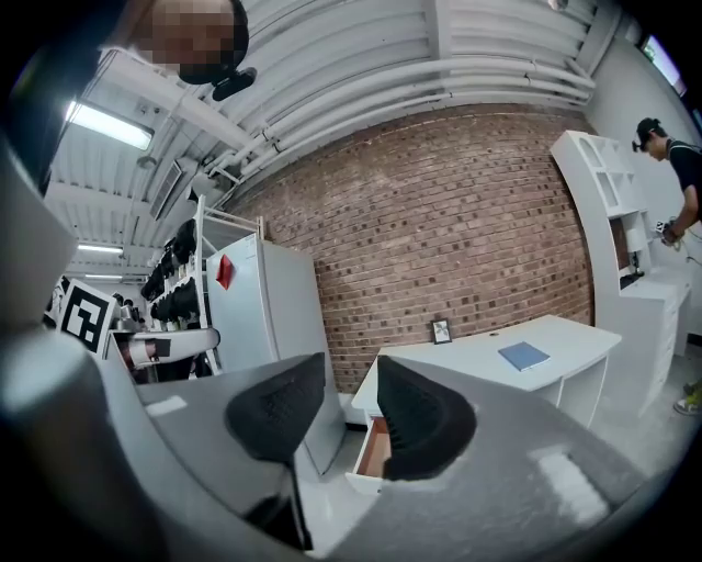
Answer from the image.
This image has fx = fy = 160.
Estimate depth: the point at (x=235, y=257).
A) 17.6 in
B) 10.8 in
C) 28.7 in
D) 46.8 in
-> C)
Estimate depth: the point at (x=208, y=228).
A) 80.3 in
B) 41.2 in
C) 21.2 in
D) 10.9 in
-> B)
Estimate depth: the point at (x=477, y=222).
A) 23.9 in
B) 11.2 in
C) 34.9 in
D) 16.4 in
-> C)
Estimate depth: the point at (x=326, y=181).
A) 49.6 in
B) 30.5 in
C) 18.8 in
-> A)
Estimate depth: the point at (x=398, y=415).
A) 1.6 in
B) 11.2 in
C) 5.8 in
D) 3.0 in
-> D)
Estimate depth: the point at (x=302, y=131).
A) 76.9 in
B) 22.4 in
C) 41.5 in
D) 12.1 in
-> C)
